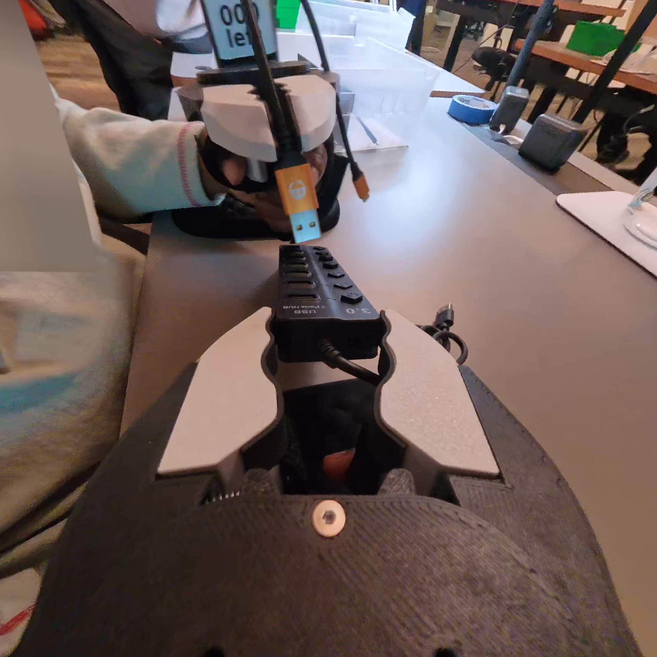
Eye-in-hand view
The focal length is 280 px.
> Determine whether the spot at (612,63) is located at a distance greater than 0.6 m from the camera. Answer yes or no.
yes
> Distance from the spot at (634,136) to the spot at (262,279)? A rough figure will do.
About 3.19 m apart.
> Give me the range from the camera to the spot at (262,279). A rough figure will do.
Roughly 0.26 m.
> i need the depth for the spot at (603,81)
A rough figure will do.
It's roughly 1.10 m from the lens.
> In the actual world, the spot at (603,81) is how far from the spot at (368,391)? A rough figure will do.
About 1.74 m apart.
